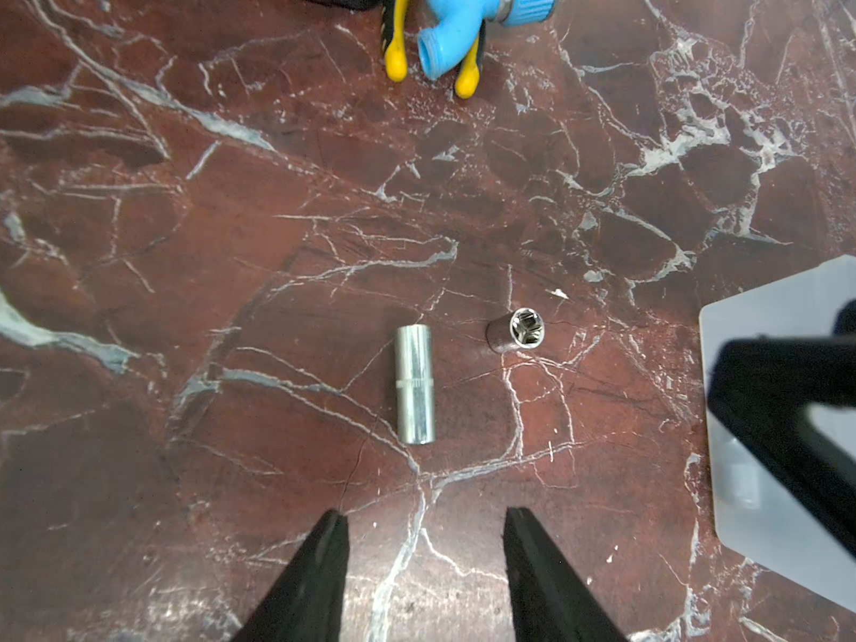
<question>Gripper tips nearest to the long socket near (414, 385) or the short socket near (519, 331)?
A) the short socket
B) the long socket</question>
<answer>B) the long socket</answer>
